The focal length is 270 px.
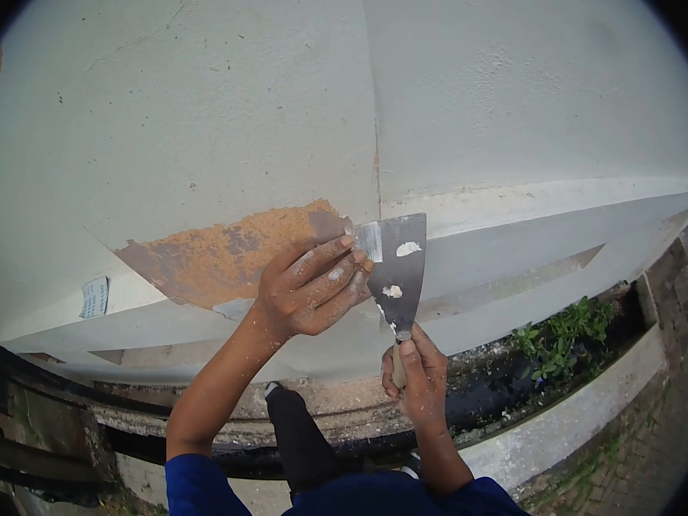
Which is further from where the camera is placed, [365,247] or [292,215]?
[365,247]

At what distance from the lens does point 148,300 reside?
0.283 meters

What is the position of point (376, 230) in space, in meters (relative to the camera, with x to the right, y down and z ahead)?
(0.028, -0.024, 0.231)

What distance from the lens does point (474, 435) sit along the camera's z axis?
114.2 centimetres

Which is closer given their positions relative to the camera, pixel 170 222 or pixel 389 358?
pixel 170 222

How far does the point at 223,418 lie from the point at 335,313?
0.712ft

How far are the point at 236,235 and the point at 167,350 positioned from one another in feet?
2.785

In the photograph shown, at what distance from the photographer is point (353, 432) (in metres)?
1.000

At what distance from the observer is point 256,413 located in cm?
105.6

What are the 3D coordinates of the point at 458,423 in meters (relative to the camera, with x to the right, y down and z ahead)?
(0.790, 1.111, 1.408)

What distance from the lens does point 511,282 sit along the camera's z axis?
73.9 cm

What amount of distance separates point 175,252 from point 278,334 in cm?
13.1

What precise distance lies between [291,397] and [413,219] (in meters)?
0.691

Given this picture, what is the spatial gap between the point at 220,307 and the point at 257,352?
11.6 cm

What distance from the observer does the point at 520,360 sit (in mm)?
1547

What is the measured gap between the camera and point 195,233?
0.201 meters

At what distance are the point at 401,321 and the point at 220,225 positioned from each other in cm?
19.0

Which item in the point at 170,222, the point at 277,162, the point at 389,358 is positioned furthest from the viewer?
the point at 389,358

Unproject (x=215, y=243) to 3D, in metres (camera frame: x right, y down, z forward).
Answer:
(-0.114, -0.014, 0.217)

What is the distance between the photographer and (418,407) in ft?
0.757

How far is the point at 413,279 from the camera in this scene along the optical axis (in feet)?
0.793

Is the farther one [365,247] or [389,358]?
[389,358]

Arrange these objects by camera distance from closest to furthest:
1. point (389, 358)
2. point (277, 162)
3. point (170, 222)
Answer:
1. point (277, 162)
2. point (170, 222)
3. point (389, 358)
